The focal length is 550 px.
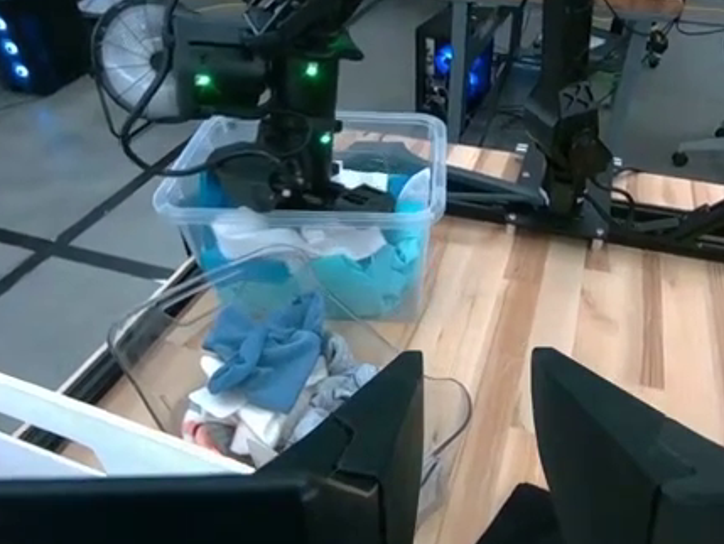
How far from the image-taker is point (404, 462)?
0.240ft

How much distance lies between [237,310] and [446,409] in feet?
0.659

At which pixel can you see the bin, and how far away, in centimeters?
(304,240), 52.1 centimeters

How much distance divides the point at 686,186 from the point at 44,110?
10.235ft

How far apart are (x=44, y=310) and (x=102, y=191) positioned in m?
0.688

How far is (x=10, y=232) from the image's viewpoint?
2.165m

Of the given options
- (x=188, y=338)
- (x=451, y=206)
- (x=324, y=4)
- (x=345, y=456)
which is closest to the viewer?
(x=345, y=456)

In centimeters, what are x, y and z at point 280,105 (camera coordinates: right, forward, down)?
(-6.5, 46.2, -13.6)

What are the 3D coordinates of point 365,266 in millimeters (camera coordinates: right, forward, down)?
(5, 535, -6)

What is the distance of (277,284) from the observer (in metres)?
0.557

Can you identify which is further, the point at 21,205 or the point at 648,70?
the point at 648,70

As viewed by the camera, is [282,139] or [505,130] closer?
[282,139]

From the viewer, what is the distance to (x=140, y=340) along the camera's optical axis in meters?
0.556

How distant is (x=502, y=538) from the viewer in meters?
0.387

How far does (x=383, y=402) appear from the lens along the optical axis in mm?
79

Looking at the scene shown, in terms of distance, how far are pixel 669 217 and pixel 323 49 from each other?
48.1cm

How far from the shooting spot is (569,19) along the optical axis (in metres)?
0.505

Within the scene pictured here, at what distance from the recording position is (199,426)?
423 millimetres
